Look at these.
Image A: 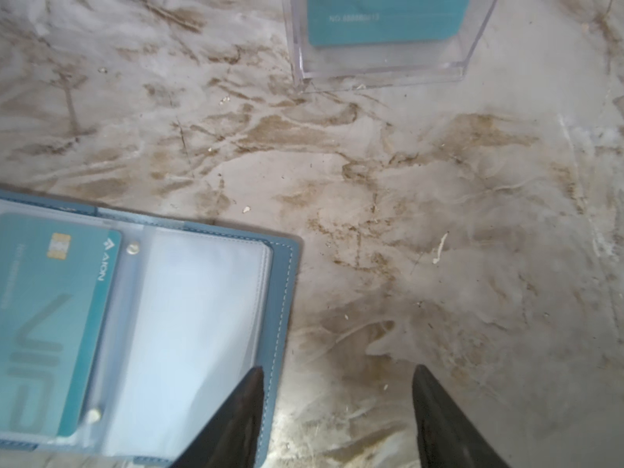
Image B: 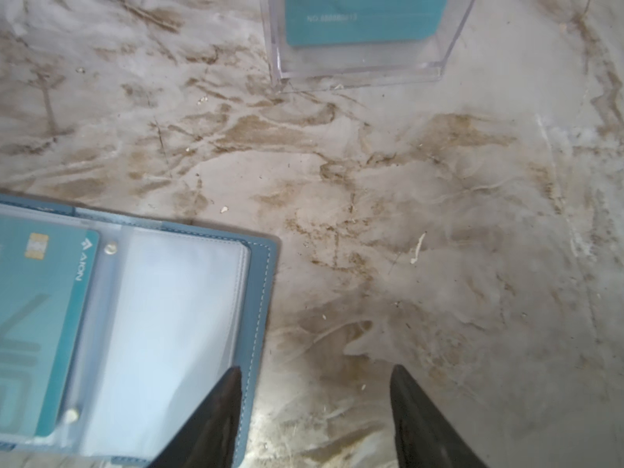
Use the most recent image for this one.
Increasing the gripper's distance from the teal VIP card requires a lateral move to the right.
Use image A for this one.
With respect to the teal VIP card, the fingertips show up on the right side of the frame.
